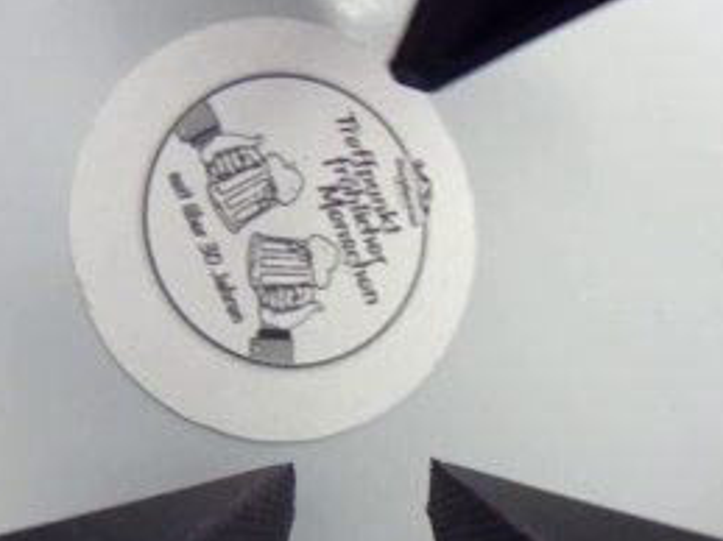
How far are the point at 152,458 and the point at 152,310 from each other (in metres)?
0.033

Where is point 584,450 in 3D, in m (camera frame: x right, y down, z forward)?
(0.070, 0.055, 0.184)

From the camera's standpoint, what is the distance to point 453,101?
171 mm

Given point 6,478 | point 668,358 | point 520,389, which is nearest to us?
point 6,478

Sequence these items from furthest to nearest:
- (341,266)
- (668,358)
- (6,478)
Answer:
(668,358), (341,266), (6,478)

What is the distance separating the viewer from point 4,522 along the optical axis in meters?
0.115

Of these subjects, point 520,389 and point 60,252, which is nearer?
point 60,252

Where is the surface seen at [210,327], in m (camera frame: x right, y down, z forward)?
(-0.034, 0.013, 0.139)

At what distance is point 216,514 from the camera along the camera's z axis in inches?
2.87

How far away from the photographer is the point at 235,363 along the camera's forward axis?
141 millimetres

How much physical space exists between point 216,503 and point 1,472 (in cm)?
7.1

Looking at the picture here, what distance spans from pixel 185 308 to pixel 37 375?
0.036m

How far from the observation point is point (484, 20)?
0.318 feet

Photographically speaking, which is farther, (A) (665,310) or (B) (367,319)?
(A) (665,310)

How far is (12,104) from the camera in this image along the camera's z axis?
0.403 ft

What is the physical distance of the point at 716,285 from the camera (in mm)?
219

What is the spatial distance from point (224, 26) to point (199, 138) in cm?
3.0

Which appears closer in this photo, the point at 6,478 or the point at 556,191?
the point at 6,478

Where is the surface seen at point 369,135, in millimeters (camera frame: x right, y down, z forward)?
(2, -34, 159)

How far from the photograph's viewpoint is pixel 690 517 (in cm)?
20.9

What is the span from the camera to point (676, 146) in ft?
0.702

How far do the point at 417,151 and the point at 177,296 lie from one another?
0.072 m

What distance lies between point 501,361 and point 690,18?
0.176m
